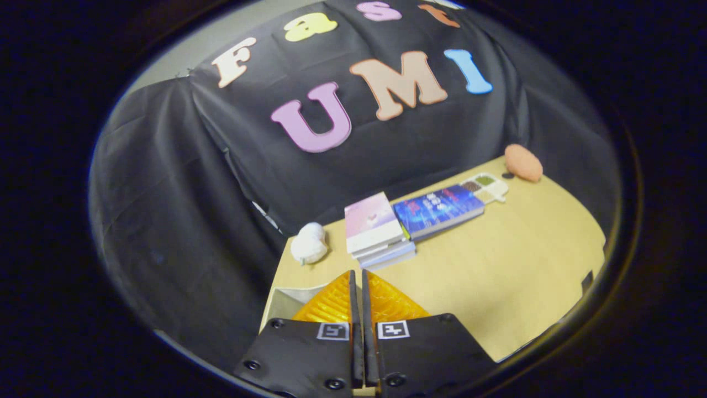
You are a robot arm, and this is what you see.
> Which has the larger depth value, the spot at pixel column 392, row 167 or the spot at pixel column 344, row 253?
the spot at pixel column 392, row 167
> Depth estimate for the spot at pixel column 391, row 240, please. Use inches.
~18.7 in
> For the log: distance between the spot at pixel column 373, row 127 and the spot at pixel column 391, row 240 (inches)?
~22.1 in
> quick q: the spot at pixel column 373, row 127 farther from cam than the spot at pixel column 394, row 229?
yes
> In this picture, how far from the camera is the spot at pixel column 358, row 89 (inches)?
~24.0 in
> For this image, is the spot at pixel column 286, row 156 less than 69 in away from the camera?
yes
